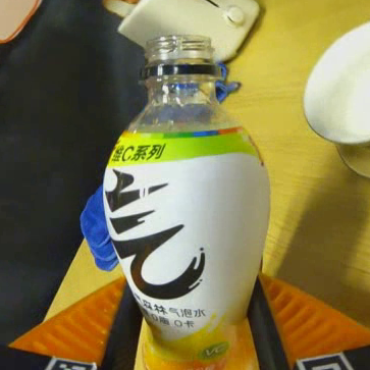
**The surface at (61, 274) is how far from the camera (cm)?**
Roughly 68.8 cm.

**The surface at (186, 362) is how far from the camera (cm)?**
Roughly 12.2 cm.

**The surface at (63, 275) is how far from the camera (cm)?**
Roughly 69.1 cm.

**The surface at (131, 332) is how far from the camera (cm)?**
Roughly 10.6 cm.

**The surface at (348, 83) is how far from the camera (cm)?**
Roughly 15.9 cm.

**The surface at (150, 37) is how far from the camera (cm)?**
Roughly 45.3 cm.

